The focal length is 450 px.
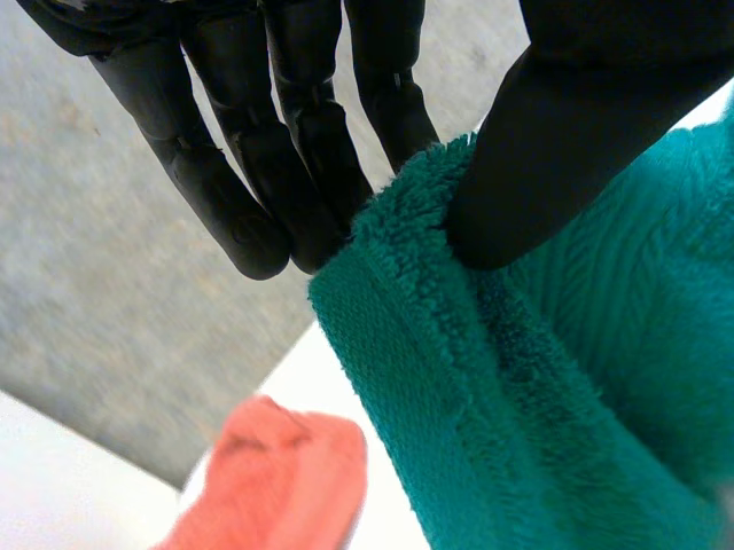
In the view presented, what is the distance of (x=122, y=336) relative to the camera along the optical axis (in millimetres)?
594

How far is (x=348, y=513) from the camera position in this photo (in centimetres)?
29.2

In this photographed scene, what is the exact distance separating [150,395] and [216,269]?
7.72 inches

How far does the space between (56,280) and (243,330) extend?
0.788 ft

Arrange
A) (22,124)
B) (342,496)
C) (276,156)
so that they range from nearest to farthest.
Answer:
(276,156)
(342,496)
(22,124)

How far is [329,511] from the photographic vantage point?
0.976ft

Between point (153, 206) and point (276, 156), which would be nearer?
point (276, 156)

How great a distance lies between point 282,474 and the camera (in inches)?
13.86

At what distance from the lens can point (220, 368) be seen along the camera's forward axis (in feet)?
2.11

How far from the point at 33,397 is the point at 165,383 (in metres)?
0.16

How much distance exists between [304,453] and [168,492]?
1.243 feet

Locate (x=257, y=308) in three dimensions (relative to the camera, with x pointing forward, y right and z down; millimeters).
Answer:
(644, -158, 43)

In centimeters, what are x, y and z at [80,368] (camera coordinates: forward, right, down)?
(58.3, -37.5, 11.7)

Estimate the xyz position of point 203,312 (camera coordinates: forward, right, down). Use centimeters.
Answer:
(62.2, -22.8, 4.6)

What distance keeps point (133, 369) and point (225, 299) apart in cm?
15.2

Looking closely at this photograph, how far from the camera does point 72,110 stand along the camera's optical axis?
542mm

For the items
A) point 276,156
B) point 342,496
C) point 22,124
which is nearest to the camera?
point 276,156

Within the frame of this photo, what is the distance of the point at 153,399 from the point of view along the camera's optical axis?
0.62m

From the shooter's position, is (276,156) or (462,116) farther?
(462,116)

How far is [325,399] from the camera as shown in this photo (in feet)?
1.52

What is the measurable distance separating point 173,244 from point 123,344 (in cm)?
14.9

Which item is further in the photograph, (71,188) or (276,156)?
(71,188)

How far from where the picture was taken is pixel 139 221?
22.86 inches
